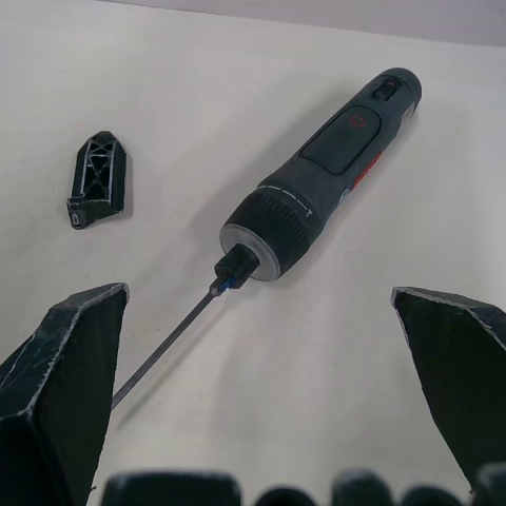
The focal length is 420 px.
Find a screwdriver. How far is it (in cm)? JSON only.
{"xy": [279, 220], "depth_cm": 17.7}
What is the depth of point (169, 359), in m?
0.168
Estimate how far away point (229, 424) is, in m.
0.154
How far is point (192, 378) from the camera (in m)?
0.164
